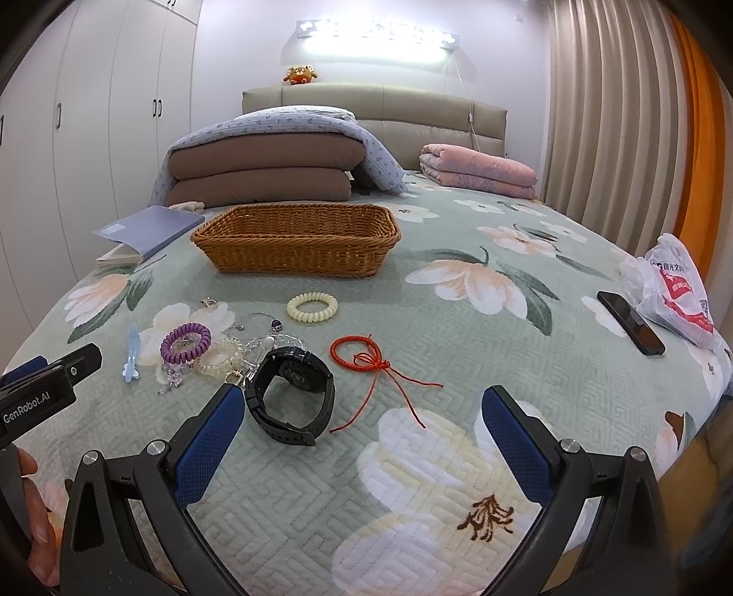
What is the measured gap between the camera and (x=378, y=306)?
31.4cm

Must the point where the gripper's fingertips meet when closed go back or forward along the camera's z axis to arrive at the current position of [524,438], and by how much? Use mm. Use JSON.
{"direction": "back", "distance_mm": 58}

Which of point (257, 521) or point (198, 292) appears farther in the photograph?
point (198, 292)

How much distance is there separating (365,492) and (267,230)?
0.443m

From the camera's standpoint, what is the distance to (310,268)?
1.177ft

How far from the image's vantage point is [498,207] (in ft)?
3.080

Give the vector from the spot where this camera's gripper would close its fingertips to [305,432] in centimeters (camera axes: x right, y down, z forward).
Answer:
(-3.8, 4.1, 2.9)

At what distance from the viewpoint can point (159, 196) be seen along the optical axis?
68.8 cm

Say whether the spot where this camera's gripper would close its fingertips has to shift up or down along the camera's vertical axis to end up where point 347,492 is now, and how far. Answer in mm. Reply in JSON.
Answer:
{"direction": "down", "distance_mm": 77}

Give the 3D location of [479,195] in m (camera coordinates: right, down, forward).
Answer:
(0.517, -0.498, 1.134)

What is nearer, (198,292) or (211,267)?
(198,292)

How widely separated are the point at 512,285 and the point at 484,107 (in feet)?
6.143

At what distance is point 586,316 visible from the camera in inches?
12.53

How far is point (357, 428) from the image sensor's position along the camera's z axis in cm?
18.4

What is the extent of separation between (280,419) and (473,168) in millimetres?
1411

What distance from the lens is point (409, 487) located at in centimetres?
14.8

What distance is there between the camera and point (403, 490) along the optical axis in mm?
147

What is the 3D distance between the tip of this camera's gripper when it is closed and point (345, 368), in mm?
105

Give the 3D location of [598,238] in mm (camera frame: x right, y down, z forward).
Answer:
(919, -266, 804)

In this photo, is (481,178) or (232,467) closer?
(232,467)

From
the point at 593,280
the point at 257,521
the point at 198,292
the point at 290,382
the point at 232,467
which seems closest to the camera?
the point at 257,521

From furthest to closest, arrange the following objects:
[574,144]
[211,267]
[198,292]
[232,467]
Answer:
1. [574,144]
2. [211,267]
3. [198,292]
4. [232,467]

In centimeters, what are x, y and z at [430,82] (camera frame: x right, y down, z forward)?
(47.4, -160.5, 152.1)

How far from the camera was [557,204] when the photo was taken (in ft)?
5.486

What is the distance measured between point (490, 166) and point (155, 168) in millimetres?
1941

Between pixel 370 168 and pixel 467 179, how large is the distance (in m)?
0.695

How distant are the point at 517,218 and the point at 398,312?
756 millimetres
